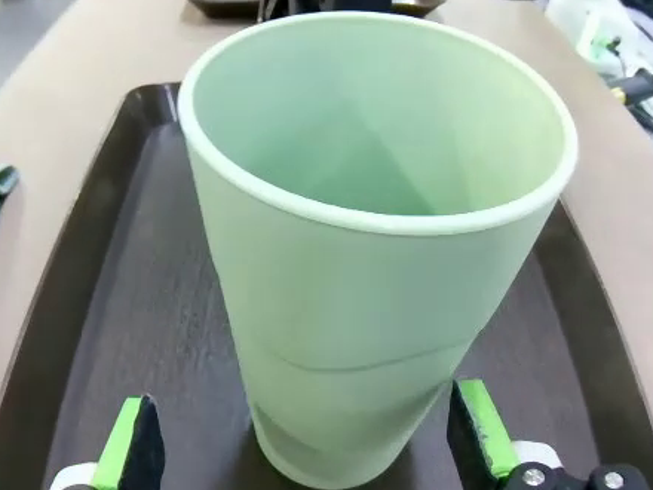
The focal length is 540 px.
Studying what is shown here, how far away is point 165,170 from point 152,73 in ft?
0.487

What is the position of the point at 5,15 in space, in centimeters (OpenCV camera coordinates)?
(-193.4, -140.0, 267.4)

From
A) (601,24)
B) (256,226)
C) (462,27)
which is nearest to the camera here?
(256,226)

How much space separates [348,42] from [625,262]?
0.274 meters

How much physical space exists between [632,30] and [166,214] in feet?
3.010

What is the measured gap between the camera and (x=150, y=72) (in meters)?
0.446

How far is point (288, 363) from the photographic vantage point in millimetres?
126

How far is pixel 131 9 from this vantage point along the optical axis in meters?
0.548

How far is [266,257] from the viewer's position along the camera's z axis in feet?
0.326

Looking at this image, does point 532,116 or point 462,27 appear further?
point 462,27

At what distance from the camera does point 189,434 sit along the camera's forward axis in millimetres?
220

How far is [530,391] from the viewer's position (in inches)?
9.62

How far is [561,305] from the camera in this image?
0.279 m

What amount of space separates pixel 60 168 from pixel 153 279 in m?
0.135

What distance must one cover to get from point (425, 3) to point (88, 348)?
506 mm

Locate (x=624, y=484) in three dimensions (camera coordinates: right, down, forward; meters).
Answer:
(0.059, 0.046, 0.087)

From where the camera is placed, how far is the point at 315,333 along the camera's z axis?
110 millimetres

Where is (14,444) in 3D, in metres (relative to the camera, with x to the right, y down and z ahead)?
(-0.127, 0.085, 0.187)

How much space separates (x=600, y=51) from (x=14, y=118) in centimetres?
88.4

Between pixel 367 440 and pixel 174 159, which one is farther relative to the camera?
pixel 174 159

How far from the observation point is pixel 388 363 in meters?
0.117

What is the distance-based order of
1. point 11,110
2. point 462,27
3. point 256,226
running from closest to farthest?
point 256,226 < point 11,110 < point 462,27
